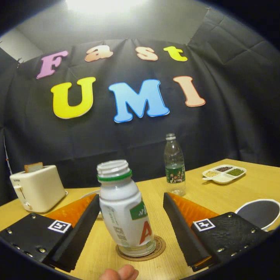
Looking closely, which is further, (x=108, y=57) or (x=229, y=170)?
(x=108, y=57)

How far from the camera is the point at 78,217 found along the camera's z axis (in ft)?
0.260

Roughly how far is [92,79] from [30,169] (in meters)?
0.718

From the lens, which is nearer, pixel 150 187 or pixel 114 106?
pixel 150 187

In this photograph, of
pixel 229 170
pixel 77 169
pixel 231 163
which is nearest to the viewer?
pixel 229 170

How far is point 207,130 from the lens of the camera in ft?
2.552

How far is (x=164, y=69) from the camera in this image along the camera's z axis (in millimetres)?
798

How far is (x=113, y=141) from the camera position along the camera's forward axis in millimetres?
702

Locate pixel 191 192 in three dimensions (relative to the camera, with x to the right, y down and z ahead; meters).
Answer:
(0.158, 0.177, 0.330)

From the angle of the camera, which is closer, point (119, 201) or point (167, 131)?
point (119, 201)

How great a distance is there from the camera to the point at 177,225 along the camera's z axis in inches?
3.27

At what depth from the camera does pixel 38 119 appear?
638 mm

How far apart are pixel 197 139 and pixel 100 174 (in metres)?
0.768

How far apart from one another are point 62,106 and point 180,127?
2.508 feet

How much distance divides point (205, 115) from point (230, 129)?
0.722ft

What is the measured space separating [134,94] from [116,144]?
37.2 centimetres

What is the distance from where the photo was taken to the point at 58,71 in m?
0.700

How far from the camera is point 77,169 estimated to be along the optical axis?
65.3 centimetres

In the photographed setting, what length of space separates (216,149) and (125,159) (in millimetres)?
619

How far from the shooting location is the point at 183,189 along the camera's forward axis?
0.314 meters

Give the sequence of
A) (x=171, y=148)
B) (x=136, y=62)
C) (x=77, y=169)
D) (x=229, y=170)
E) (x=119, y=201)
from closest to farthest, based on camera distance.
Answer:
(x=119, y=201) → (x=171, y=148) → (x=229, y=170) → (x=77, y=169) → (x=136, y=62)

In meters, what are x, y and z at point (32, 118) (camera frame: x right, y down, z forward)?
(-0.725, -0.181, 0.630)

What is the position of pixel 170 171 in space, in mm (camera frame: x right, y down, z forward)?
(79, 90, 308)
